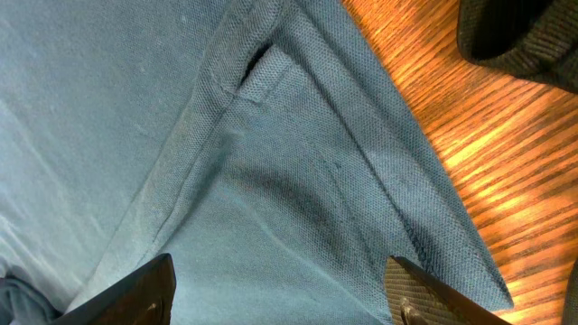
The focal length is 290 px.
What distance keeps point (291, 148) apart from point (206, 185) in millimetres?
57

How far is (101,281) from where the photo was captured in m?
0.268

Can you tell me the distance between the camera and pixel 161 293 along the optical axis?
0.083 metres

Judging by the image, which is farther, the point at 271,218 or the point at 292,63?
the point at 271,218

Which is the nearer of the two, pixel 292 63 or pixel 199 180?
pixel 292 63

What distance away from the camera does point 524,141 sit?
0.101 metres

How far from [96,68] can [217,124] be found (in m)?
0.091

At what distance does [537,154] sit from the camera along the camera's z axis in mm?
101

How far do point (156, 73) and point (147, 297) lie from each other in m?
0.117

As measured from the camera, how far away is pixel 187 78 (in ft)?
0.479

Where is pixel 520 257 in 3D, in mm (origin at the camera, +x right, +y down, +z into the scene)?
(95, 39, 117)

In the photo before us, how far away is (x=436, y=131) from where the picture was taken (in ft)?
0.366

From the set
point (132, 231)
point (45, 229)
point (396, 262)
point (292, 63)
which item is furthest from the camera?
point (45, 229)

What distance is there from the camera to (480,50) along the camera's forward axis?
0.278 ft

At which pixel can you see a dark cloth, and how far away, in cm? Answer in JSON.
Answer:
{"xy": [523, 32], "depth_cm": 7.6}

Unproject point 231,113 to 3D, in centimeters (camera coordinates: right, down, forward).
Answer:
(-2.5, -2.2, 13.5)

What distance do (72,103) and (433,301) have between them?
22.4cm

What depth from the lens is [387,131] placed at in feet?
0.368

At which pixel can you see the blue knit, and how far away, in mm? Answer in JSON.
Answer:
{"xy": [270, 181], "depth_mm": 144}
